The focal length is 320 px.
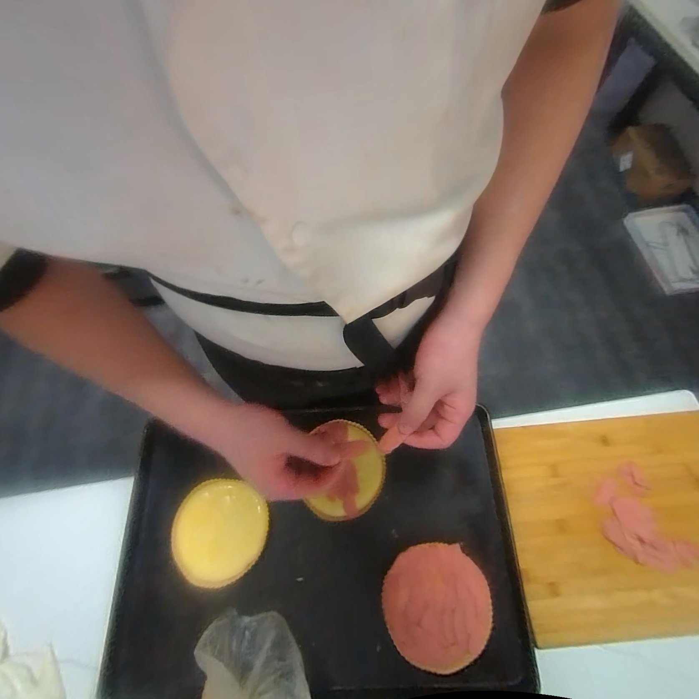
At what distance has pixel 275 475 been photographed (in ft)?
1.042

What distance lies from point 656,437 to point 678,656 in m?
0.339

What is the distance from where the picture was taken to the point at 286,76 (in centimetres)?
13.3

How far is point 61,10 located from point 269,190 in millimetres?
83

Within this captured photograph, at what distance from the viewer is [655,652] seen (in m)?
0.518

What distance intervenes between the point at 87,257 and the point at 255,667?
1.619ft

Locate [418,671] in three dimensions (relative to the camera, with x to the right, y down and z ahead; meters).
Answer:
(0.092, 0.432, 0.428)

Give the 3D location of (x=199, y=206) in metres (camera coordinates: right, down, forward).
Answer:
(-0.074, -0.071, 0.158)

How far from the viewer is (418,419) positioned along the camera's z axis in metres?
0.325

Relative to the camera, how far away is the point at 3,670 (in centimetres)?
44.0

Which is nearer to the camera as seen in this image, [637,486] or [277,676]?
[277,676]

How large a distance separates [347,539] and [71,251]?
534 mm

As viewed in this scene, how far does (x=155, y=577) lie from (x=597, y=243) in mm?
2662

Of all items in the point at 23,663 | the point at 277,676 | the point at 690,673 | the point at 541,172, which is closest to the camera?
the point at 541,172

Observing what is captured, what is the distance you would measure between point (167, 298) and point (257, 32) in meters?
0.266

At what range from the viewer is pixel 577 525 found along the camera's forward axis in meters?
0.504

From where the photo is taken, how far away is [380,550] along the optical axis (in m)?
0.513

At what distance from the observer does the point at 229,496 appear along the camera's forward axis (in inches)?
20.65

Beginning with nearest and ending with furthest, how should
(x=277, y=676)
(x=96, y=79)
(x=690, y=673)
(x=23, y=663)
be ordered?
(x=96, y=79) → (x=277, y=676) → (x=23, y=663) → (x=690, y=673)

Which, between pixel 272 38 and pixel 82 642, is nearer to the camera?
pixel 272 38

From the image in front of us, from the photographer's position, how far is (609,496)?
505mm

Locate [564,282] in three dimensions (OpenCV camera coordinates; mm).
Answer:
(1436, -449, 2124)

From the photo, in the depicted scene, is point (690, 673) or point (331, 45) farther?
point (690, 673)
